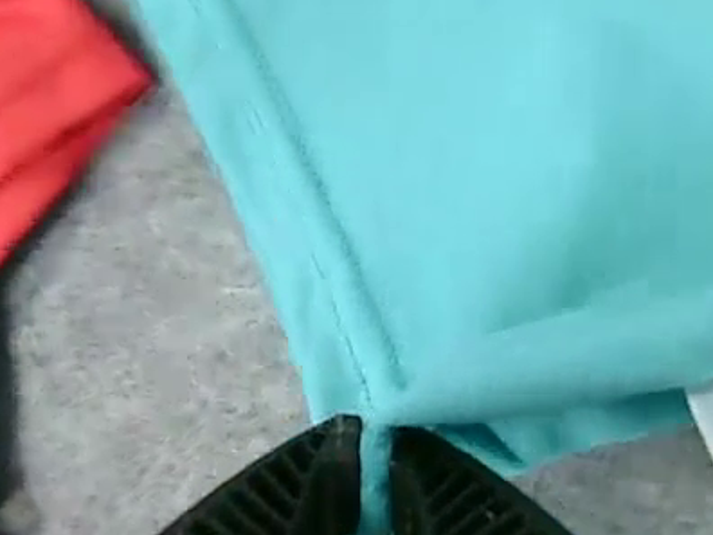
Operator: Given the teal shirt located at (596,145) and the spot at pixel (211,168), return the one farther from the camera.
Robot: The spot at pixel (211,168).
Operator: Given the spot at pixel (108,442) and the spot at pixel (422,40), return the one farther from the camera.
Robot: The spot at pixel (108,442).
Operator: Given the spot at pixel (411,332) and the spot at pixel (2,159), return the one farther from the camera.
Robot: The spot at pixel (2,159).
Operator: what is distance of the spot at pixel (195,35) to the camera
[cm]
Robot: 17.1cm.
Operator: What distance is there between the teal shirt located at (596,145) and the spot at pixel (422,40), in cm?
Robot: 3.9cm.
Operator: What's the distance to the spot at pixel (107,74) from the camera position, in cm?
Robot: 17.9cm.
